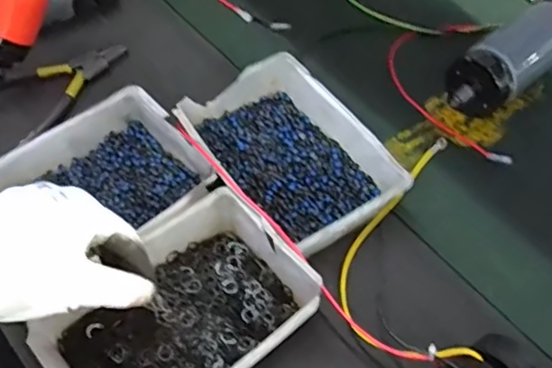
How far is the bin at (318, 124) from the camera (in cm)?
55.6
